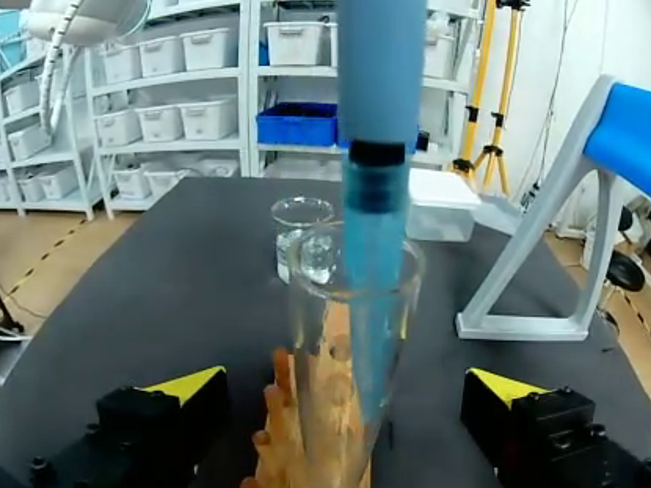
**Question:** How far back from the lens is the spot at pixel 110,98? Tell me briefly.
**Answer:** From where the picture was taken, the spot at pixel 110,98 is about 209.9 centimeters away.

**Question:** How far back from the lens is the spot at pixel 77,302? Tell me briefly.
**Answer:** From where the picture was taken, the spot at pixel 77,302 is about 32.0 centimeters away.

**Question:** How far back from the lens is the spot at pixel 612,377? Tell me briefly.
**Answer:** From where the picture was taken, the spot at pixel 612,377 is about 23.0 centimeters away.

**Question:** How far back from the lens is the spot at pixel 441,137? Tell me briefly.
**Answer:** From where the picture was taken, the spot at pixel 441,137 is about 209.4 centimeters away.

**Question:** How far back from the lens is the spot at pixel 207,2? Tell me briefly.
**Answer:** From where the picture was taken, the spot at pixel 207,2 is about 134.0 centimeters away.

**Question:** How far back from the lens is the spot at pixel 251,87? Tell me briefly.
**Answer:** From where the picture was taken, the spot at pixel 251,87 is about 159.5 centimeters away.

